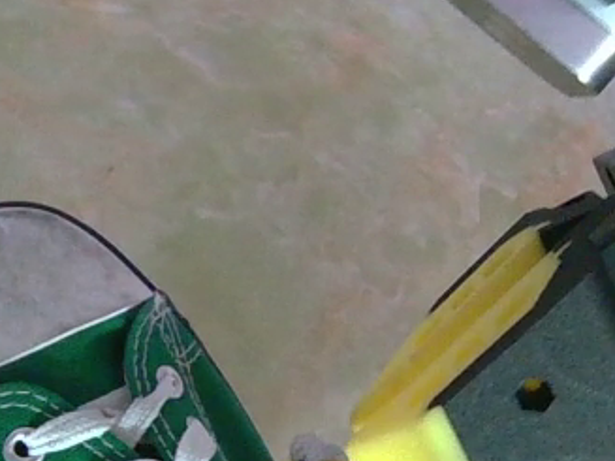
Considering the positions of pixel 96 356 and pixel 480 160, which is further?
pixel 480 160

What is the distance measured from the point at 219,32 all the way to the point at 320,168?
9.8cm

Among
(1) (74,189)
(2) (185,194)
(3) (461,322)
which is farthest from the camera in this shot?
(2) (185,194)

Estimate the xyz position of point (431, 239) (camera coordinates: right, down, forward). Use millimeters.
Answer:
(59, 4, 353)

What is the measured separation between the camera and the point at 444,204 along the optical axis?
1.244 ft

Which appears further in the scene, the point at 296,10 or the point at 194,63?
the point at 296,10

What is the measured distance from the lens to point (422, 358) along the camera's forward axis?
163 mm

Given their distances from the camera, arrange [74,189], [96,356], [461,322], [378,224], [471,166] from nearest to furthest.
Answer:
[461,322]
[96,356]
[74,189]
[378,224]
[471,166]

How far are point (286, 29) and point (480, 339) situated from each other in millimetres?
318

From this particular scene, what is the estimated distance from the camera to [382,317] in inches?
12.02

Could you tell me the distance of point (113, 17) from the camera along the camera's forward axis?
0.354m

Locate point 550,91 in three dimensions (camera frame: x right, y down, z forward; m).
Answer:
(0.174, -0.100, 0.530)

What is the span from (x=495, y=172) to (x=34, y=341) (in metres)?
0.303

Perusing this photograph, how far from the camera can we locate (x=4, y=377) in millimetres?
176

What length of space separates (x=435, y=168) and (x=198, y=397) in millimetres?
230

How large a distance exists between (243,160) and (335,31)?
15.3 centimetres

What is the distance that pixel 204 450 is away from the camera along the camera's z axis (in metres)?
0.176

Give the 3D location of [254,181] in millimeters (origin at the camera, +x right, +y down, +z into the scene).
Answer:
(-23, -21, 323)

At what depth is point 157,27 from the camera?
365mm

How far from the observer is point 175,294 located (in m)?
0.265

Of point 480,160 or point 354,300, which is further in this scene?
point 480,160

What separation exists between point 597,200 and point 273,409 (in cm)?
13.4

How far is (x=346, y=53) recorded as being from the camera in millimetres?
433
